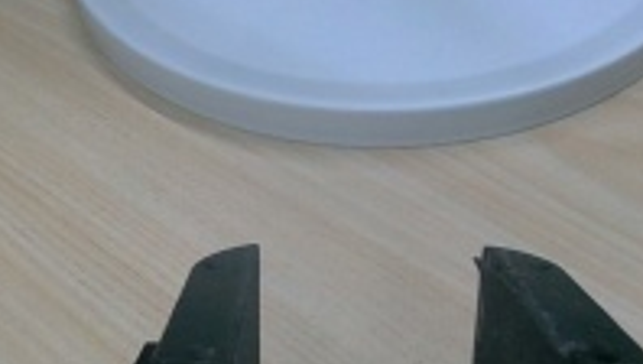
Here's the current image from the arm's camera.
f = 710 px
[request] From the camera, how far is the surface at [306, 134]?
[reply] 7.2 inches
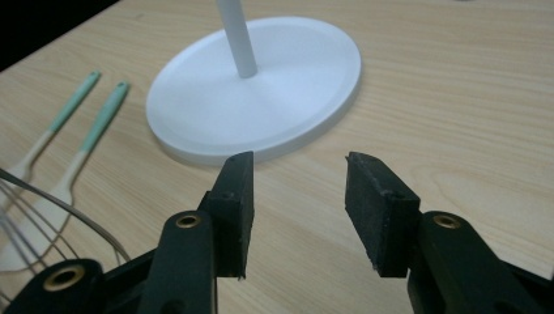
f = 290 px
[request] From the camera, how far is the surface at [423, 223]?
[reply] 2.6 inches
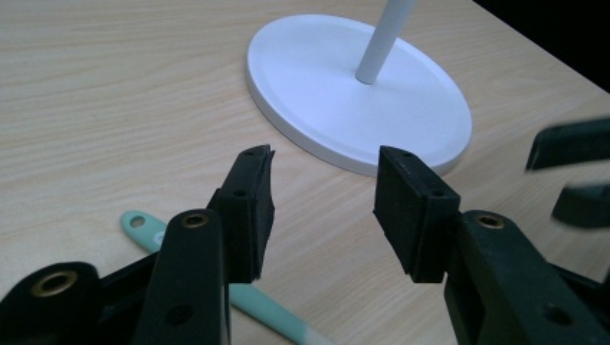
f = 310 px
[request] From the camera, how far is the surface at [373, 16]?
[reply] 15.5 inches
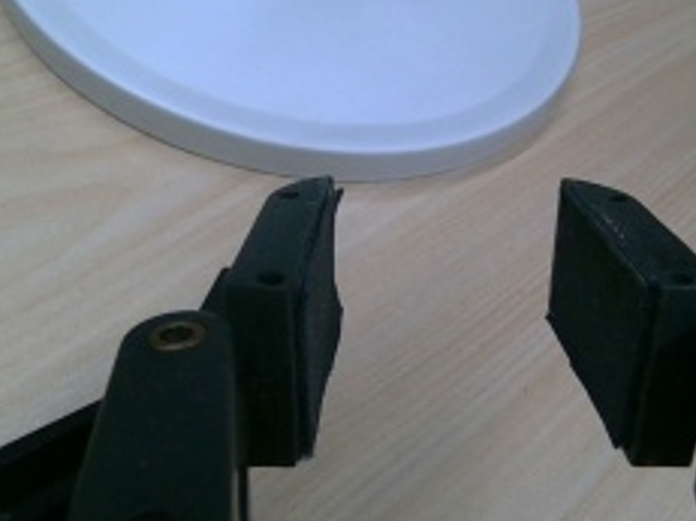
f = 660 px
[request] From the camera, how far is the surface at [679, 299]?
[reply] 3.0 inches
